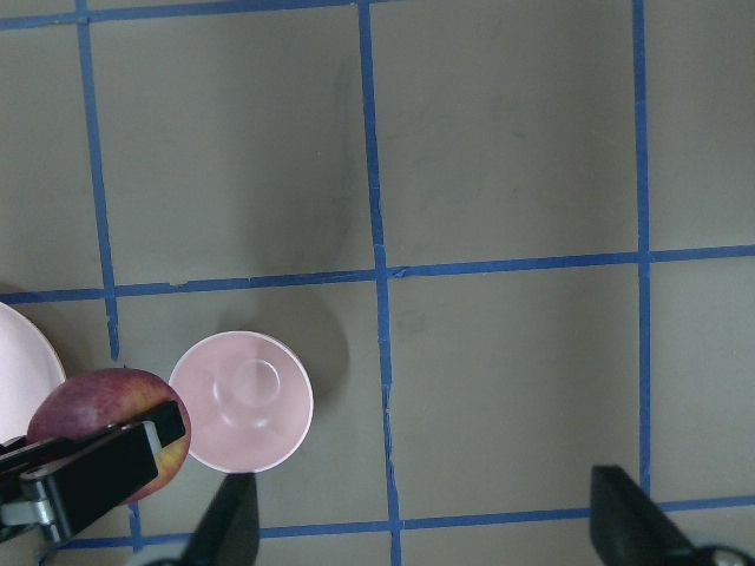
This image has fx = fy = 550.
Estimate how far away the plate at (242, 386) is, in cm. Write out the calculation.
True size ≈ 12.0 cm
Opposite edges: (225, 332), (265, 469)
Apparent size = √((265 − 225)² + (469 − 332)²) = 143 px
Depth = focal length × true size / apparent size = 550 × 12.0 / 143 = 46.2 cm
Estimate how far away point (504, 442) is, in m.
0.51
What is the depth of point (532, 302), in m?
0.49
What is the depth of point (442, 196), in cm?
48.4
